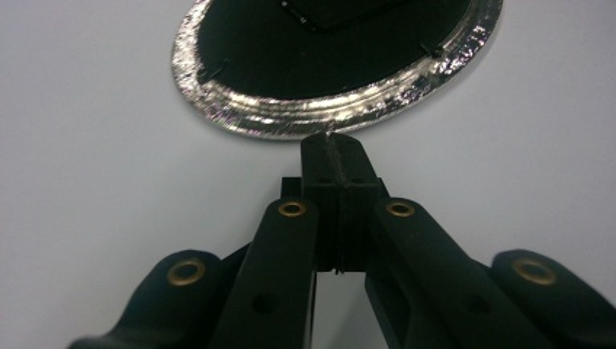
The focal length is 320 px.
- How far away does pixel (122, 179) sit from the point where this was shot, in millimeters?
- roughly 123 millimeters
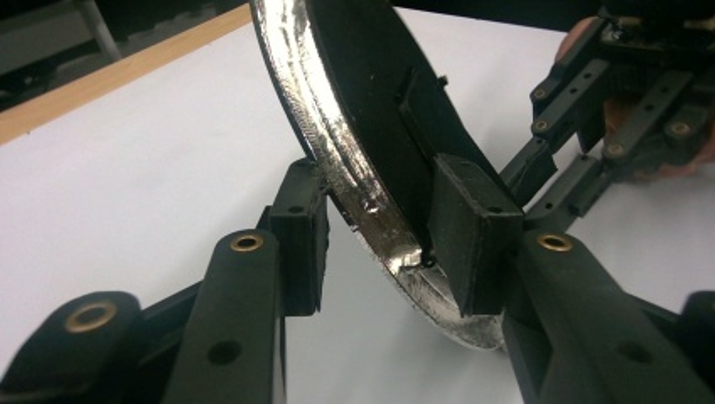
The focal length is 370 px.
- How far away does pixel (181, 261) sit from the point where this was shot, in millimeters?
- roughly 205 millimeters
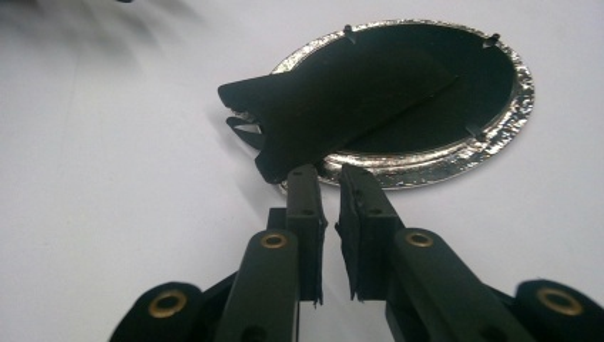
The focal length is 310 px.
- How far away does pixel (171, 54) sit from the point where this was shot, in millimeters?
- roughly 206 millimeters
